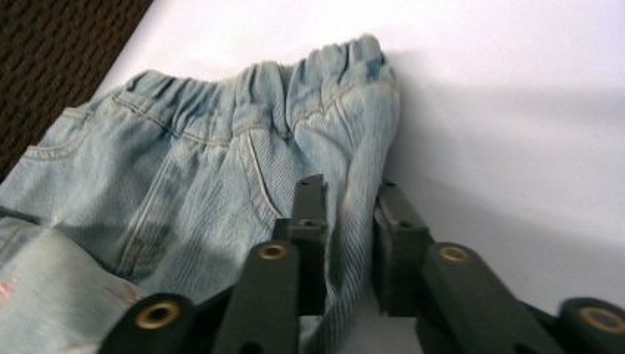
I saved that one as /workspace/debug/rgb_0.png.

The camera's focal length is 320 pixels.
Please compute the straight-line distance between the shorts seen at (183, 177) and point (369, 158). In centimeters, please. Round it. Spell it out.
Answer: fourteen centimetres
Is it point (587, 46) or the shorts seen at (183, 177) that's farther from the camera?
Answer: the shorts seen at (183, 177)
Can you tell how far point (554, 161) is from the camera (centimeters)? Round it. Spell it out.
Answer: eleven centimetres
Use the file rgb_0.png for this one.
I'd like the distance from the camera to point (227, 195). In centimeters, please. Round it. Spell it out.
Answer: eighteen centimetres
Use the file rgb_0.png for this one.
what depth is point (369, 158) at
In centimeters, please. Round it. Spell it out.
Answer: ten centimetres
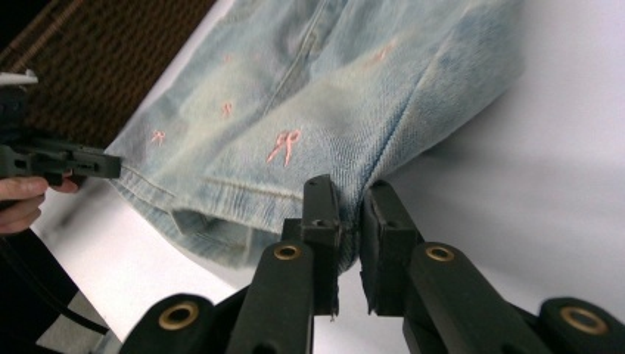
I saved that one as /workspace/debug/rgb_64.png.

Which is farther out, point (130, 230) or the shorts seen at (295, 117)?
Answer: point (130, 230)
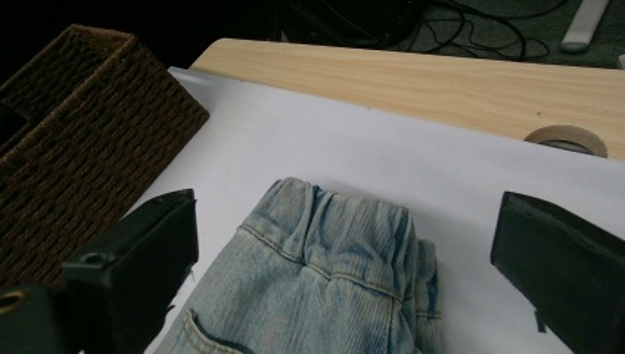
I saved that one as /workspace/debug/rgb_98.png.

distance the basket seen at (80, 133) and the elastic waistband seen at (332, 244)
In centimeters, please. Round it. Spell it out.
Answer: twenty-eight centimetres
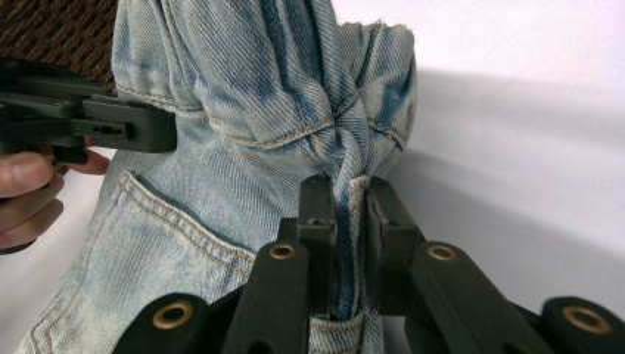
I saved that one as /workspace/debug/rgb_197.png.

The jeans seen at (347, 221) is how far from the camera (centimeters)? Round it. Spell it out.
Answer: nine centimetres
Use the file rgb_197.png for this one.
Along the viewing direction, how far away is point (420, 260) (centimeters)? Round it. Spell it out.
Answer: seven centimetres
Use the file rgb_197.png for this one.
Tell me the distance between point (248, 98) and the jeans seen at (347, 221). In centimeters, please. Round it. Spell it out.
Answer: four centimetres
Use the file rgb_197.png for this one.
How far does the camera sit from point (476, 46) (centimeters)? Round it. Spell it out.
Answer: seventeen centimetres
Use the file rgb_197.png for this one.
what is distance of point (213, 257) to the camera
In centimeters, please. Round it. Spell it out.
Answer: thirteen centimetres
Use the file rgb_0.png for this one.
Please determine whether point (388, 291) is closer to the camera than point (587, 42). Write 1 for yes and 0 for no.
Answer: 1
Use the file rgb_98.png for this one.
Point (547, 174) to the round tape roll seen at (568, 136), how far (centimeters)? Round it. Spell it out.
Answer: seven centimetres
